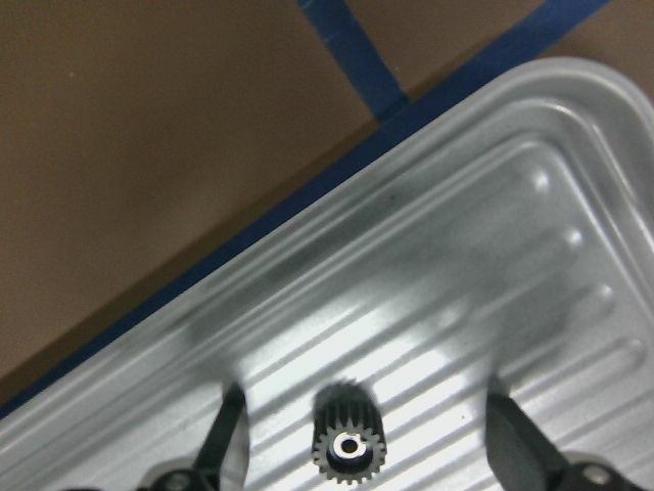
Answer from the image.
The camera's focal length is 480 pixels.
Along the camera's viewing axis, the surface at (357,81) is 12.7 cm out.
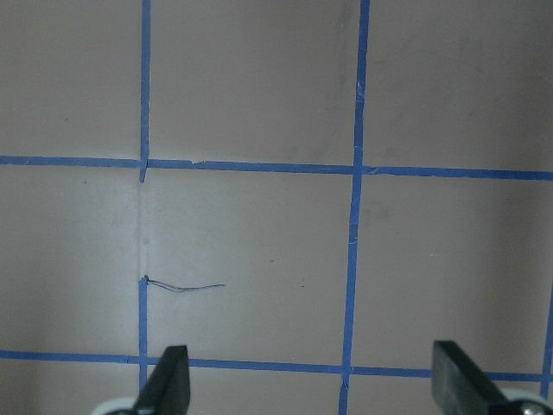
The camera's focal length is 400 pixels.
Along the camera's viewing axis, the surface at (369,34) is 44.5 cm out.
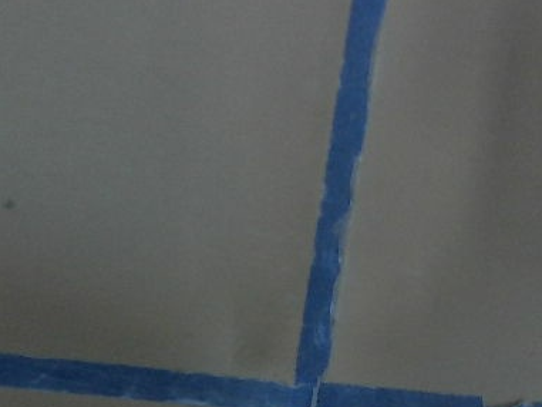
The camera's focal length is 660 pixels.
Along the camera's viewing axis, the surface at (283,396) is 19.7 cm out.
